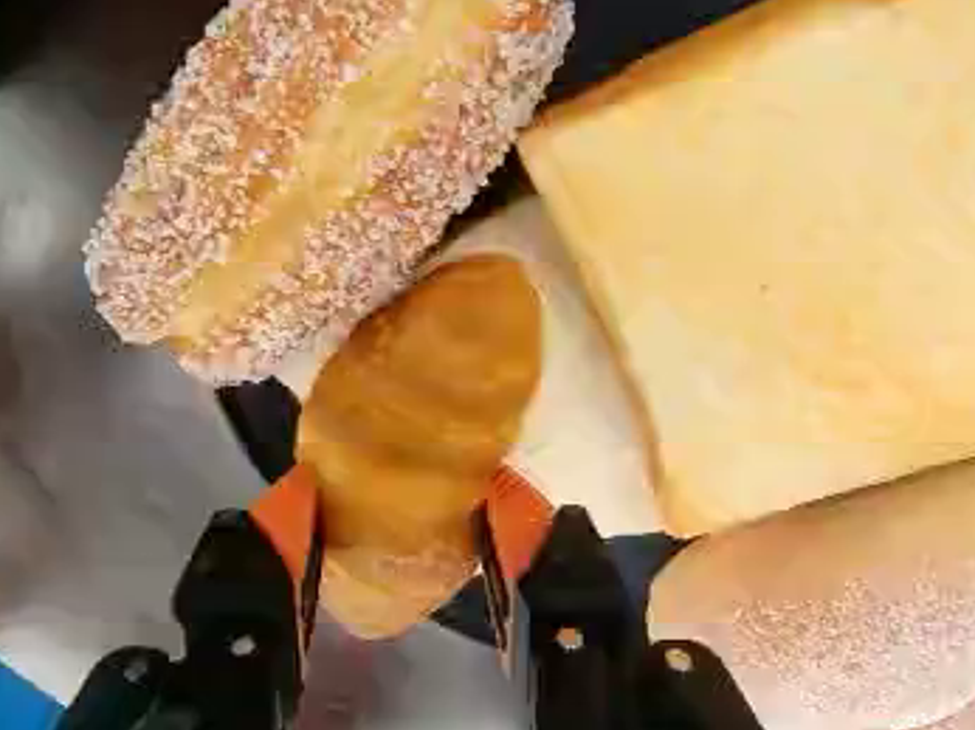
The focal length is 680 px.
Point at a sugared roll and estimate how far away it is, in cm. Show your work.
Location: (331, 114)
Opposite edges: (206, 27), (449, 224)
Size in pixels = √((449 − 206)² + (224 − 27)²) = 313 px
True size ≈ 5.9 cm
Depth = focal length × true size ÷ size in pixels = 680 × 5.9 ÷ 313 = 12.8 cm
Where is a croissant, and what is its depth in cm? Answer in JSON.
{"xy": [432, 381], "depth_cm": 15.2}
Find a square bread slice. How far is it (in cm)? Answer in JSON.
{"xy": [894, 184], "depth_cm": 12.8}
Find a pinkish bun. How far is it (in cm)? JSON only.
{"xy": [894, 590], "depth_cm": 15.4}
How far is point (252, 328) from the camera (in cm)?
15.5
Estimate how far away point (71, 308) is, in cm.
25.5
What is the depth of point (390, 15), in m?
0.116
